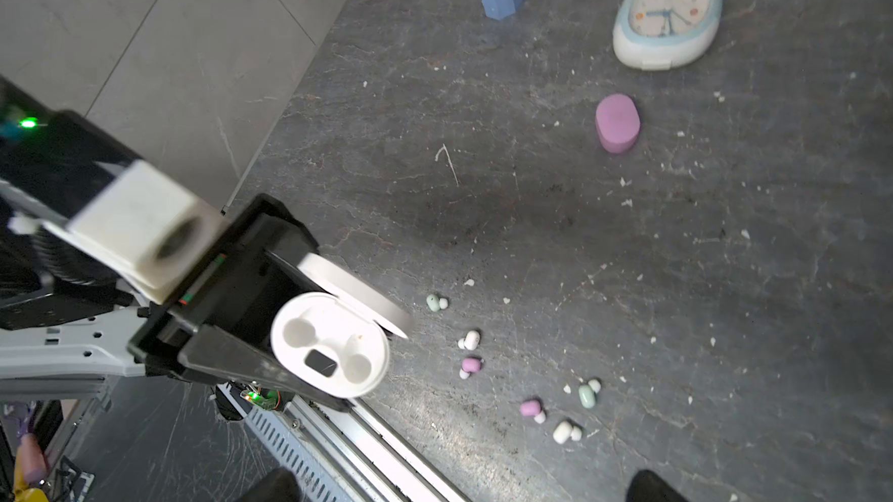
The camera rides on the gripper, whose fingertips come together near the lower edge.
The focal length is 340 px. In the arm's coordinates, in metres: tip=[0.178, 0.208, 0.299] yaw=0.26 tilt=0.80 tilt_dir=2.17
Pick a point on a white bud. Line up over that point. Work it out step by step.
White bud: at (562, 432)
Spot straight below the gripper: (551, 416)
Offset right in the image ≈ 0.010 m
Offset up in the image ≈ -0.013 m
Image right, in the arm's axes = (cos(yaw), sin(yaw)) = (cos(0.26), sin(0.26)) = (0.966, 0.257)
Image up, in the arm's axes = (-sin(yaw), cos(yaw)) = (-0.257, 0.966)
Move = offset right × image right + offset up × image up = 0.010 × (0.966, 0.257) + (-0.013) × (-0.257, 0.966) = (0.013, -0.010) m
New position = tip + move = (0.178, 0.208) + (0.013, -0.010) = (0.191, 0.198) m
Length of the move = √(0.013² + (-0.010)²) = 0.016 m
Lined up to begin with (within 0.02 m)? 0.016 < 0.02, so yes
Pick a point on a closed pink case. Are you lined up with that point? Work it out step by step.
Closed pink case: at (617, 124)
Spot straight below the gripper: (551, 416)
Offset right in the image ≈ 0.096 m
Offset up in the image ≈ 0.290 m
Image right, in the arm's axes = (cos(yaw), sin(yaw)) = (cos(0.26), sin(0.26)) = (0.966, 0.257)
Image up, in the arm's axes = (-sin(yaw), cos(yaw)) = (-0.257, 0.966)
Move = offset right × image right + offset up × image up = 0.096 × (0.966, 0.257) + 0.290 × (-0.257, 0.966) = (0.018, 0.305) m
New position = tip + move = (0.178, 0.208) + (0.018, 0.305) = (0.196, 0.513) m
Length of the move = √(0.018² + 0.305²) = 0.306 m
Lined up (within 0.02 m)? 0.306 ≥ 0.02, so no
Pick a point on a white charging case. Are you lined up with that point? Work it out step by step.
White charging case: at (331, 349)
Spot straight below the gripper: (551, 416)
Offset right in the image ≈ -0.084 m
Offset up in the image ≈ 0.044 m
Image right, in the arm's axes = (cos(yaw), sin(yaw)) = (cos(0.26), sin(0.26)) = (0.966, 0.257)
Image up, in the arm's axes = (-sin(yaw), cos(yaw)) = (-0.257, 0.966)
Move = offset right × image right + offset up × image up = -0.084 × (0.966, 0.257) + 0.044 × (-0.257, 0.966) = (-0.092, 0.021) m
New position = tip + move = (0.178, 0.208) + (-0.092, 0.021) = (0.086, 0.229) m
Length of the move = √((-0.092)² + 0.021²) = 0.094 m
Lined up (within 0.02 m)? 0.094 ≥ 0.02, so no
